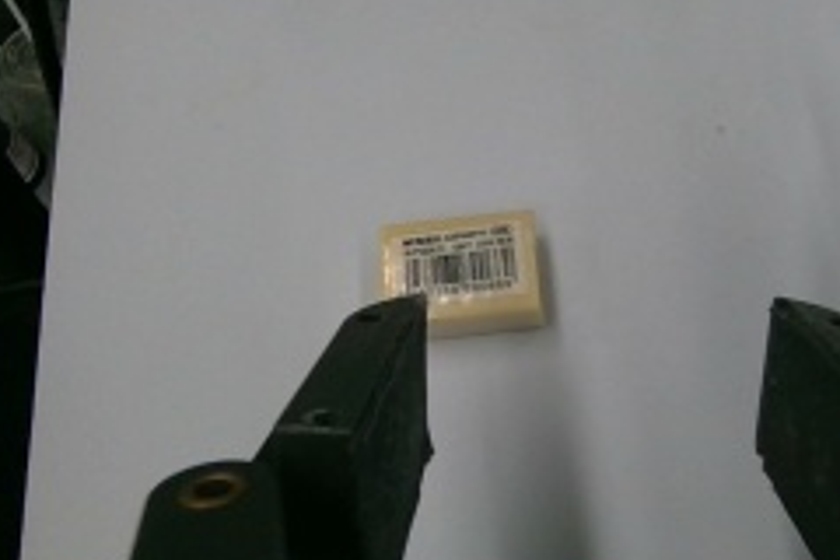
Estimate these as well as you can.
The camera depth at the small cream eraser located at 463,260 is 0.155 m.
The span of the small cream eraser located at 463,260 from edge to edge is 0.032 m.
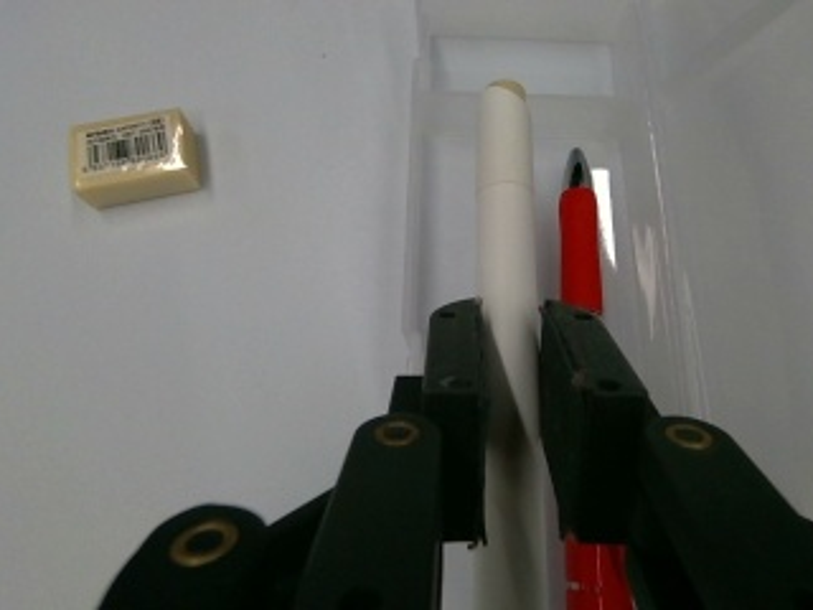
The camera depth at the red pen located at 598,578 is 0.124 m.
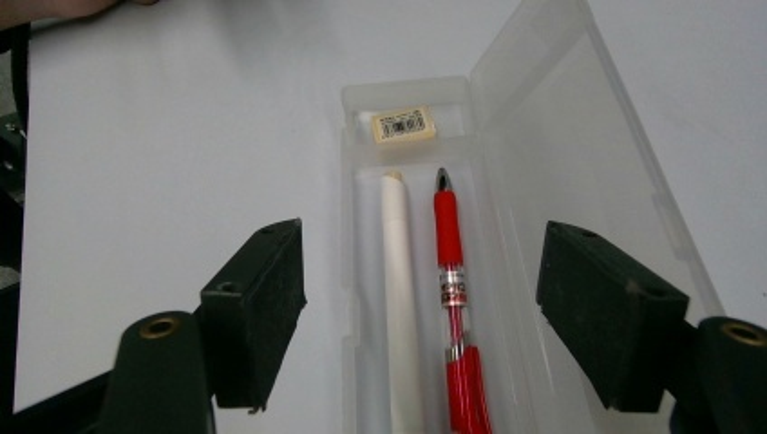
The camera depth at the barcode label located at 404,125 is 0.214 m.
